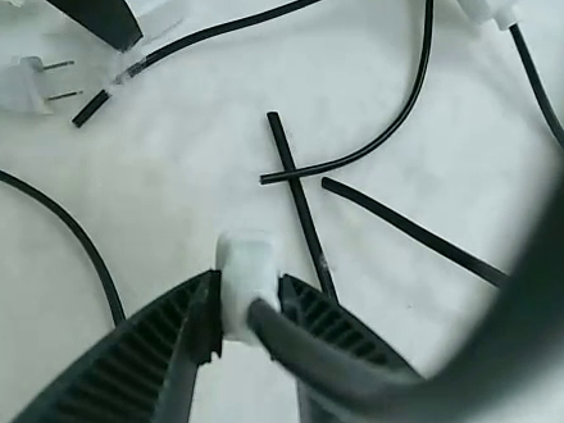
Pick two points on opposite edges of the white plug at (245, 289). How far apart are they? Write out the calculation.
Physical span ≈ 1.2 cm
Edge pixels: (220, 290), (277, 288)
Span in pixels = √((277 - 220)² + (290 - 288)²) = 57 px
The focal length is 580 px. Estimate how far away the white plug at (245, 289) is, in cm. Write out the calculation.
Distance from the camera = focal length × physical span / span in pixels = 580 × 1.2 / 57 = 12.2 cm
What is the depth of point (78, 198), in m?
0.229
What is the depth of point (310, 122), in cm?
23.8
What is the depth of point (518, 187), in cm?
22.7
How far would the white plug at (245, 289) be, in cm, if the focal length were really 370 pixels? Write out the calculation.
Distance from the camera = focal length × physical span / span in pixels = 370 × 1.2 / 57 = 7.8 cm
